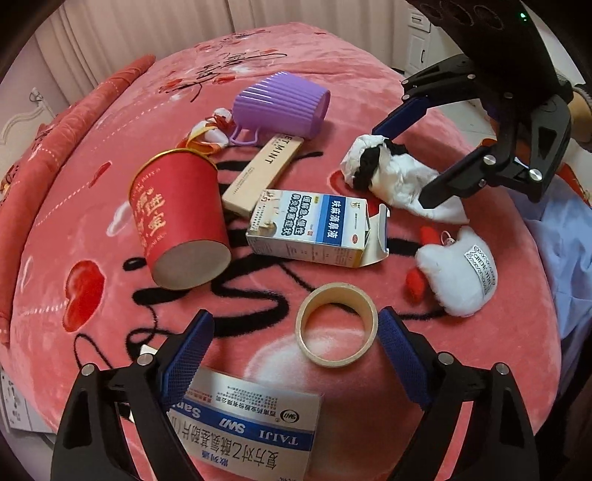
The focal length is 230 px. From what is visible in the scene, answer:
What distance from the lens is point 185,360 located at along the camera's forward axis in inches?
3.11

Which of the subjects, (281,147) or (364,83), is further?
(364,83)

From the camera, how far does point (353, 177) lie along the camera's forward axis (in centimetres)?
15.3

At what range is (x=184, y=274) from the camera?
0.125m

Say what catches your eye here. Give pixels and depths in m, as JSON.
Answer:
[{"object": "pink bedspread", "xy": [370, 81], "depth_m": 0.261}, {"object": "flat blue-and-white medicine box", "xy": [251, 422], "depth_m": 0.086}, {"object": "tipped purple ribbed cup", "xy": [281, 103], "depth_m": 0.157}, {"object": "beige tape roll", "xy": [336, 326], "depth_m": 0.122}, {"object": "white plush toy", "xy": [454, 274], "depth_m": 0.097}, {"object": "beige MINT box", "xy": [263, 170], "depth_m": 0.168}]

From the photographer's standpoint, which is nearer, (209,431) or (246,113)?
(209,431)

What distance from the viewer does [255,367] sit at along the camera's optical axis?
0.117 metres

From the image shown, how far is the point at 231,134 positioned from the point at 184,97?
0.860 feet

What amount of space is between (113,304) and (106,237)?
0.088m

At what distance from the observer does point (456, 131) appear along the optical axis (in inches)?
8.08

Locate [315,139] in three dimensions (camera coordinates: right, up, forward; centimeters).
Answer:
(2.0, 10.9, 19.5)

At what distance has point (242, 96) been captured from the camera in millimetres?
156

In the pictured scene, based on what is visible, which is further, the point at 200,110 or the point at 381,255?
the point at 200,110

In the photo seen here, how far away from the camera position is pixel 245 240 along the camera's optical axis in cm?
15.6

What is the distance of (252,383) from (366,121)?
247 millimetres

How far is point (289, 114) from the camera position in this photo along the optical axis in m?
0.162

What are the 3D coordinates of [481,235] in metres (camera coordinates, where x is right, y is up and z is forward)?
(0.142, 0.015, 0.130)

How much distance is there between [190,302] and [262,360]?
0.062m
